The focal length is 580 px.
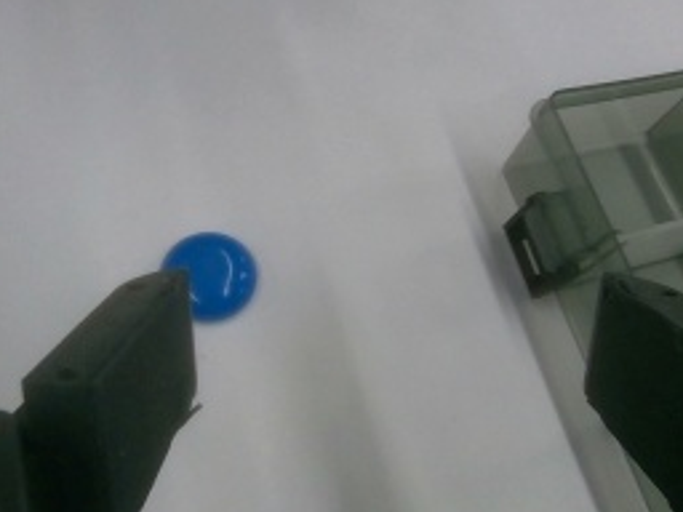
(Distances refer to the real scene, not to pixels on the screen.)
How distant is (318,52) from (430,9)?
0.053 m

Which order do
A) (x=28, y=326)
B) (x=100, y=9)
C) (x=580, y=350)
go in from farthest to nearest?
1. (x=100, y=9)
2. (x=580, y=350)
3. (x=28, y=326)

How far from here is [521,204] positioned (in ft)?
0.659

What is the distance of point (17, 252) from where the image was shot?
0.569 ft

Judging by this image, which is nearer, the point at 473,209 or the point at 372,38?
the point at 473,209

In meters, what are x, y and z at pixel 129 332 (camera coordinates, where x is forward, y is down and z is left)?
(0.074, 0.010, 0.027)

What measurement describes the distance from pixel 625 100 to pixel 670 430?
14.0cm

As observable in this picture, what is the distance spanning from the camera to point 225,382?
16.8cm

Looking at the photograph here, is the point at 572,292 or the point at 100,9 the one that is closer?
the point at 572,292

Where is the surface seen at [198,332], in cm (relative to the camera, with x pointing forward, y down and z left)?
(17.3, 2.3, 4.3)

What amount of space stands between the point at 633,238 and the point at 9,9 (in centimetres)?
22.0

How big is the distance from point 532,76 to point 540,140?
0.066 meters

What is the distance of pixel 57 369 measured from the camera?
0.065m

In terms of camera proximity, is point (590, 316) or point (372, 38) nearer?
point (590, 316)

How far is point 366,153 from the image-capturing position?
20.6 cm

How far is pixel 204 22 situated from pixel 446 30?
0.095m

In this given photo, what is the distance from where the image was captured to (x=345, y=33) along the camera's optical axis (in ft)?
0.737

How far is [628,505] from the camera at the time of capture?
0.173 m

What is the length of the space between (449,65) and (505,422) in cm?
13.5

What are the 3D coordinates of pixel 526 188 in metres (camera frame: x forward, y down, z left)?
(0.193, -0.023, -0.062)

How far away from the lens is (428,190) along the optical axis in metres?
0.204

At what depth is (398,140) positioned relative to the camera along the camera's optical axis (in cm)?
21.0

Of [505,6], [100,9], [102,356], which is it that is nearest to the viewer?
[102,356]
